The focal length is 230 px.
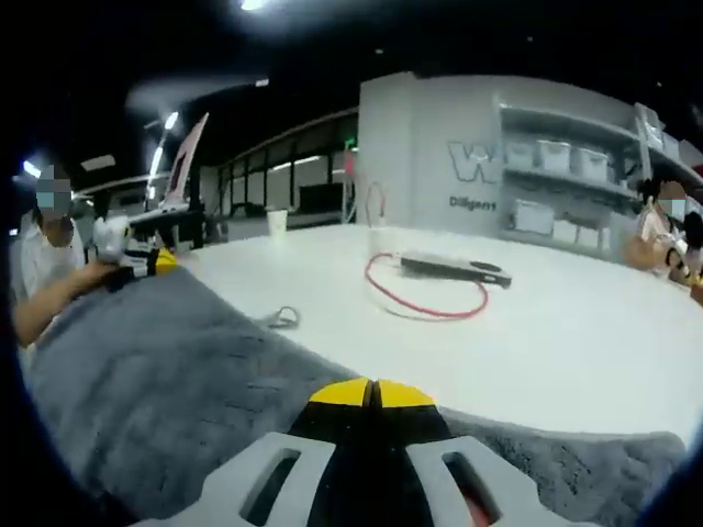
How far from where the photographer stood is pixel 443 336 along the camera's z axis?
0.173m

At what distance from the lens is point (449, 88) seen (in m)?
1.741

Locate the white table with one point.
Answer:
(571, 329)

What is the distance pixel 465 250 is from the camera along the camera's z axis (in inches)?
20.26

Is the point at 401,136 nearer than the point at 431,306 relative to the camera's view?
No

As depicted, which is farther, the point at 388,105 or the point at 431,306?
the point at 388,105

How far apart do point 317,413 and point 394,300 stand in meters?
0.161

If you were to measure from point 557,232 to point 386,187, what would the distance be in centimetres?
173.0

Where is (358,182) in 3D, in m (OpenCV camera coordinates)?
(-0.072, -0.997, 2.400)

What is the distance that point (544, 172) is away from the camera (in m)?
1.278

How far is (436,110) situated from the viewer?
188.3 centimetres

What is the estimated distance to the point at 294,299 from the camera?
0.243 metres

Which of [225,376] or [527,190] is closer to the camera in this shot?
[225,376]

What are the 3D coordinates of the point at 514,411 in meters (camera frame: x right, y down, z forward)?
(0.082, 0.075, 0.091)

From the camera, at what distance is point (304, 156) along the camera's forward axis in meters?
3.244

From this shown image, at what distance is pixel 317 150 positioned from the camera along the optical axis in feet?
10.256

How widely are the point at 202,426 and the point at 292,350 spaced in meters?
0.084

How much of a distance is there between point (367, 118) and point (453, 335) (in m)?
2.696
